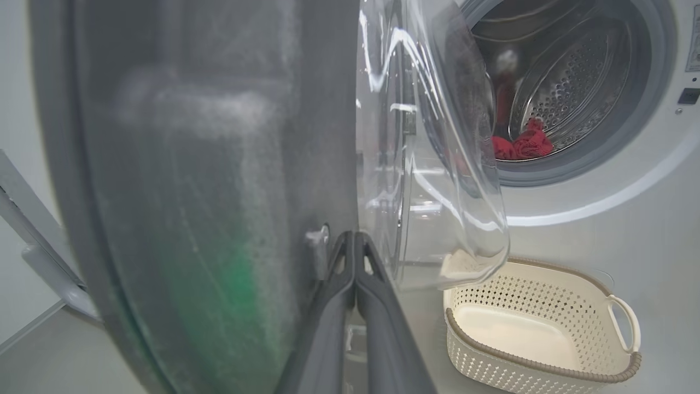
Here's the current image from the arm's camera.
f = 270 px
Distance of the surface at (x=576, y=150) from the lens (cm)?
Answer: 43.1
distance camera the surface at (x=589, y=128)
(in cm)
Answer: 41.5
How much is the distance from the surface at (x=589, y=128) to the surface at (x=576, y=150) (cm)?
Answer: 3.8
